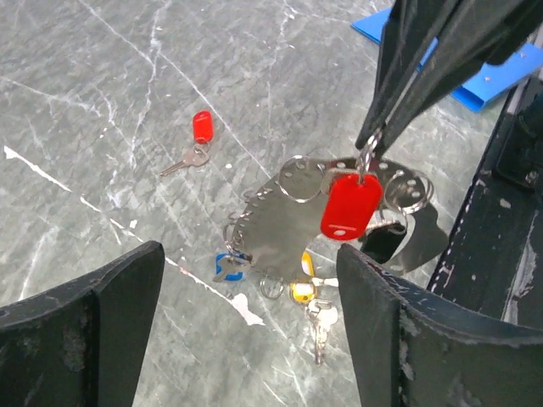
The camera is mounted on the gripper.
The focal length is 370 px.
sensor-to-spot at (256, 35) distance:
516mm
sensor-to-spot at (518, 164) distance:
403mm
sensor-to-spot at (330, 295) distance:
316mm
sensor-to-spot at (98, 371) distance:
90mm
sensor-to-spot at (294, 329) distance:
298mm
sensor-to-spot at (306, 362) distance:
285mm
